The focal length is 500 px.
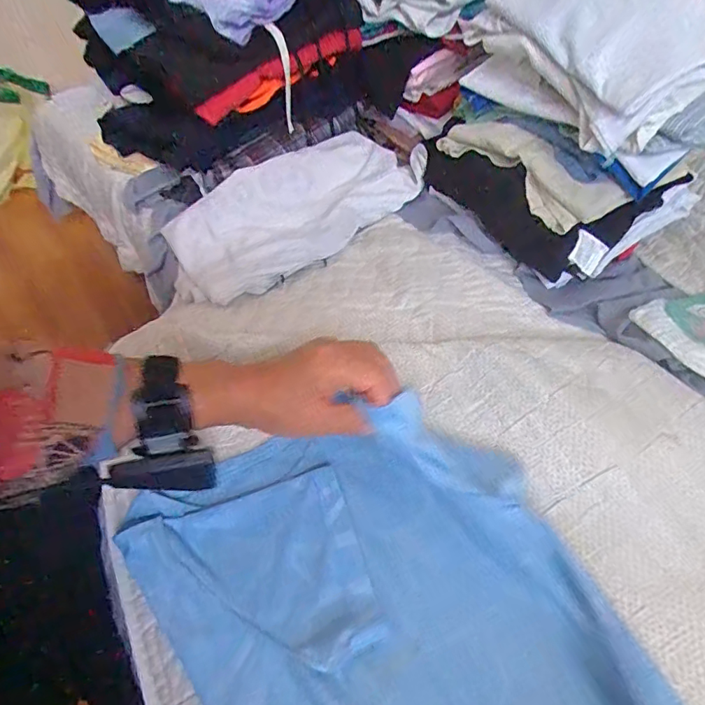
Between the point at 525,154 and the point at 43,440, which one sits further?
the point at 525,154

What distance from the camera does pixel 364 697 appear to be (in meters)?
0.300

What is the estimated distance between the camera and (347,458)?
40.6cm

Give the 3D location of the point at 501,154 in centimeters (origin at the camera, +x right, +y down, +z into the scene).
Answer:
(16.5, -21.9, 55.3)

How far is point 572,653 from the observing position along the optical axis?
1.025 feet

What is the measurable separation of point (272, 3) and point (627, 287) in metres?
0.517

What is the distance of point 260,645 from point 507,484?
0.202 metres

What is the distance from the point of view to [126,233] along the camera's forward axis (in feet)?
3.127

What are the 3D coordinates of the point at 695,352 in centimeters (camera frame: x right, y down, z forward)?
(29.3, 0.0, 42.7)

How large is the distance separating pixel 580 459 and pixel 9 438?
1.298ft

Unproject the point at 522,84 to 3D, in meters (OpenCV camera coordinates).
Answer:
(0.175, -0.276, 0.515)

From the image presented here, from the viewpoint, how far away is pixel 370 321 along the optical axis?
20.97 inches

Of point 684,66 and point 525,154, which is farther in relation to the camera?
point 525,154

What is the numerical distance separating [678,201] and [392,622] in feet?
1.677

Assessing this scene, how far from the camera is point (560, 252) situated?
0.504m

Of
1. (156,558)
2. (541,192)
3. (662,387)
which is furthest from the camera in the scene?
(541,192)

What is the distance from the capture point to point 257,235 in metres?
0.619

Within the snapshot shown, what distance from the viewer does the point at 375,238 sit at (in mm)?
608

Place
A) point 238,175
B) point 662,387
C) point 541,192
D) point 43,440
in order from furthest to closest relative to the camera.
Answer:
1. point 238,175
2. point 541,192
3. point 662,387
4. point 43,440

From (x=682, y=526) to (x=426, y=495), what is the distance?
0.611ft

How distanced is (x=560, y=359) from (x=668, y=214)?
0.232 m

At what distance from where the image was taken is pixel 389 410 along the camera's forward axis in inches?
13.92

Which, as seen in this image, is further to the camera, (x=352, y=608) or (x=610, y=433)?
(x=610, y=433)
